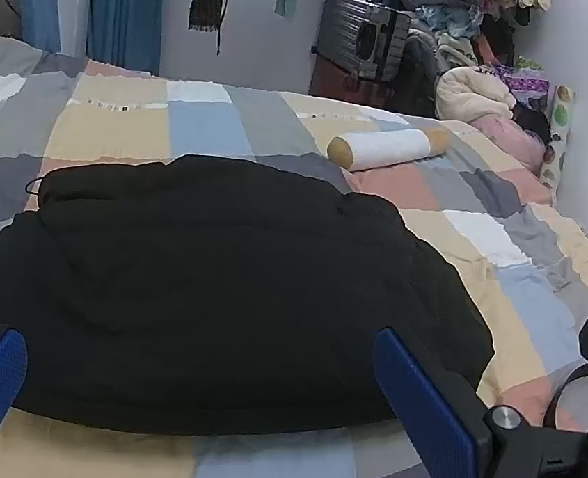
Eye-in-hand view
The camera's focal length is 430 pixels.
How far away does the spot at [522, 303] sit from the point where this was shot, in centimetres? Roughly 68.8cm from the viewpoint.
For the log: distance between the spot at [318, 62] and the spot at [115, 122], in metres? Around 1.982m.
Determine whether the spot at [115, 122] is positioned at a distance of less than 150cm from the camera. yes
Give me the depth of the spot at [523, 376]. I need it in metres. 0.549m, roughly.
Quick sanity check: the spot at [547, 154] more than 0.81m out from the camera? yes
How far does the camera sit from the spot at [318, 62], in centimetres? Estimated at 252.5cm.
